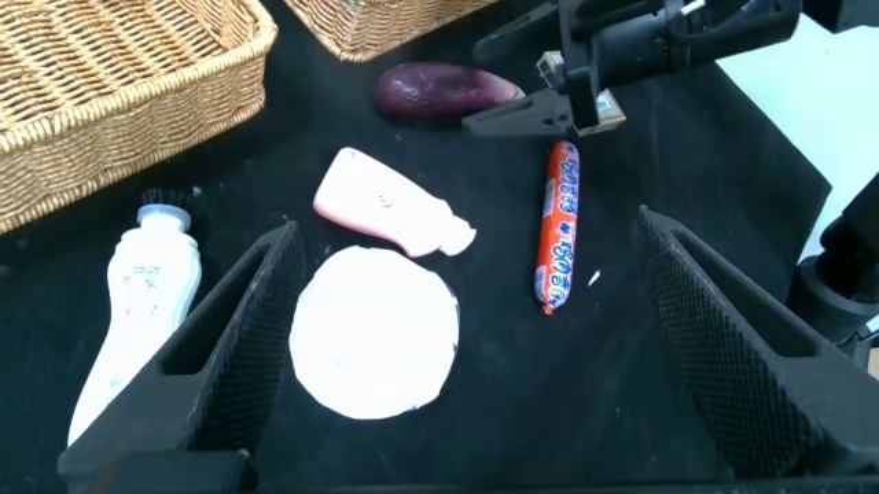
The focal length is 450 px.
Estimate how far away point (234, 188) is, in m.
0.29
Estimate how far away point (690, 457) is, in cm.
35.0
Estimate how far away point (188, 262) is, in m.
0.24
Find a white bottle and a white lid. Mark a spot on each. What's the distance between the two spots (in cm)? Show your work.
White bottle: at (154, 273), depth ≈ 22.3 cm
White lid: at (462, 233), depth ≈ 32.7 cm
Gap in the image plane ≈ 16.4 cm
Depth gap = 32.7 − 22.3 = 10.4 cm
Total distance = √(gap in the image plane² + depth gap²) = √(16.4² + 10.4²) = 19.4 cm
